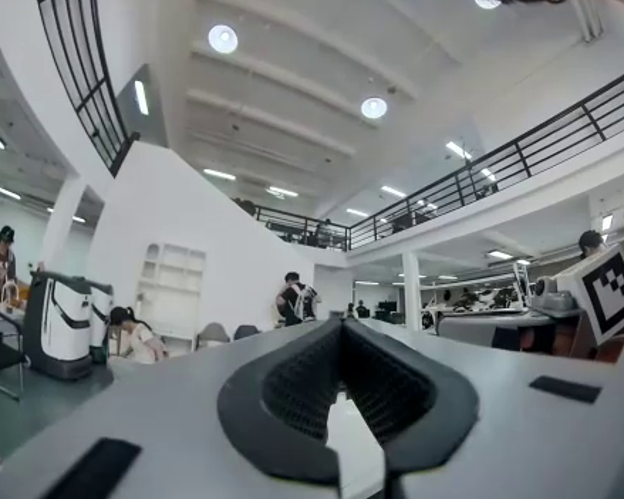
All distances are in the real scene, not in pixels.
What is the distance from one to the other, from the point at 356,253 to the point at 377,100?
3.61 m

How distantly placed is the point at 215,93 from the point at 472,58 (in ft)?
18.79

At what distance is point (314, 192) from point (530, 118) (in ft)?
20.07

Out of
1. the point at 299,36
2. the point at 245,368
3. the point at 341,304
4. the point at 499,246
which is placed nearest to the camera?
the point at 245,368

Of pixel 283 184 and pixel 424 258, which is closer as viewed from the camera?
pixel 424 258

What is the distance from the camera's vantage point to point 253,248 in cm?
386.5

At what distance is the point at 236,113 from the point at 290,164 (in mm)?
2100

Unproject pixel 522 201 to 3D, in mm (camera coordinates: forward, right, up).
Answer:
(2091, 2899, 565)

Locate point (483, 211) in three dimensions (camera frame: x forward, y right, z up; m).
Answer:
(2.627, 2.623, 0.511)

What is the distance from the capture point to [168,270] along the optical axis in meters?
3.09

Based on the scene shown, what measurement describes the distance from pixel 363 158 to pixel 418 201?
7.310 feet

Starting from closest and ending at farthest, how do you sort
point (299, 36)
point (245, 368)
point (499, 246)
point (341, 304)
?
point (245, 368) → point (299, 36) → point (499, 246) → point (341, 304)

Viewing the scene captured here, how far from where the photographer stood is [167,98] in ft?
11.47

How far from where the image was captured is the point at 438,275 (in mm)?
4856

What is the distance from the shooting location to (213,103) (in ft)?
13.86

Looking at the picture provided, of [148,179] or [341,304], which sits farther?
[341,304]

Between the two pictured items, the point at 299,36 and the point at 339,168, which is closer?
the point at 299,36

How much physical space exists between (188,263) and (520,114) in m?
6.20

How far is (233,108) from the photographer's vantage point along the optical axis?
14.422ft

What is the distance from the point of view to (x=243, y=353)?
0.274 ft

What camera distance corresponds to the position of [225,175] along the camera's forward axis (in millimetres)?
6272

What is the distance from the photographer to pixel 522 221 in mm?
2253

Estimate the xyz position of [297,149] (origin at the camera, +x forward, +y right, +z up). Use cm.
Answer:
(561.8, -44.9, 278.5)
